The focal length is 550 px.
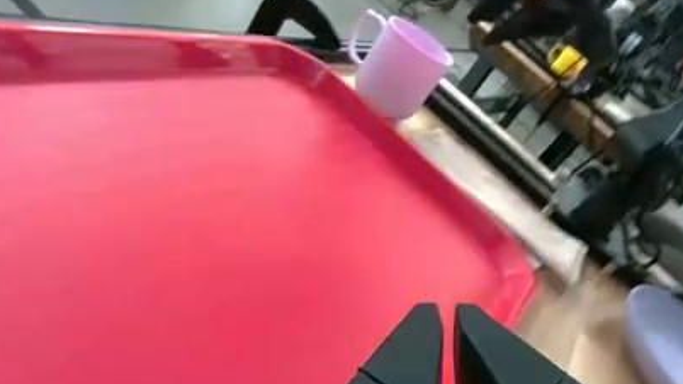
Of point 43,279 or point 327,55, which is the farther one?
point 327,55

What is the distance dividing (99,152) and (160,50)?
13.5cm

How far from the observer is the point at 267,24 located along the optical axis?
67.8 centimetres

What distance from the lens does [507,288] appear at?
485 mm

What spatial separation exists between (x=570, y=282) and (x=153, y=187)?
0.417 meters

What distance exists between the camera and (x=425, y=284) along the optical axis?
42.6cm

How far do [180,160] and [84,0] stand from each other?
7.259ft

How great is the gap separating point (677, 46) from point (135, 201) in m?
2.333

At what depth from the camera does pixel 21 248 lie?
0.272 m

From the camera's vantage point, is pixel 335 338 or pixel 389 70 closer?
pixel 335 338

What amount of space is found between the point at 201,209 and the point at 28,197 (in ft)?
0.309

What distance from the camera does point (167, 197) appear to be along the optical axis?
1.153 feet

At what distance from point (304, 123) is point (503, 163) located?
0.331 metres

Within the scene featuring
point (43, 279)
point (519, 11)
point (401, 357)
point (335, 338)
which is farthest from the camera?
point (519, 11)

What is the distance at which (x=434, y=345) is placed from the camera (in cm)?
8.2

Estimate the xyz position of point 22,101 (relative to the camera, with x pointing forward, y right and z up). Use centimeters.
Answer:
(35.0, -18.6, 5.2)

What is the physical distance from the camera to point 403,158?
0.564 metres

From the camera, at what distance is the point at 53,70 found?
38.8 cm

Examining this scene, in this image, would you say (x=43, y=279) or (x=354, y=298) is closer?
(x=43, y=279)

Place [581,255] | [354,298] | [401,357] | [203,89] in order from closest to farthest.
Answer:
[401,357] → [354,298] → [203,89] → [581,255]

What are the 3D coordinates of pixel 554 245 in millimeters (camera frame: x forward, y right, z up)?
(596, 240, -60)

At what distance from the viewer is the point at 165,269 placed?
1.003 feet

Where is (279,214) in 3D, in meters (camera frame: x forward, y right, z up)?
(0.397, -0.043, -0.017)
